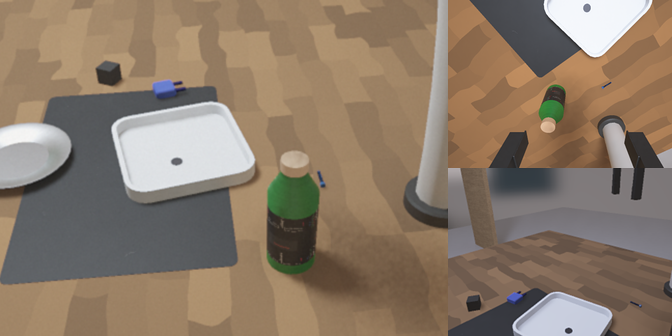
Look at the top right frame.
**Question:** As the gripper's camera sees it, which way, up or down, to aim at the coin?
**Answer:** Up.

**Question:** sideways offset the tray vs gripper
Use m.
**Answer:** Right by 0.048 meters.

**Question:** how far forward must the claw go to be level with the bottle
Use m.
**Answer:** ~0.191 meters.

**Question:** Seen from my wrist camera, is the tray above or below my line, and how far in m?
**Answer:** Up by 0.070 meters.

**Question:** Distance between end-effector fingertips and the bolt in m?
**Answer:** ~0.327 meters.

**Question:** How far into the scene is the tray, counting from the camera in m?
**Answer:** ~0.342 meters.

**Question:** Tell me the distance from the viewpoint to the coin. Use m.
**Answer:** ~0.329 meters.

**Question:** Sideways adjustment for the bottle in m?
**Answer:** Left by 0.054 meters.

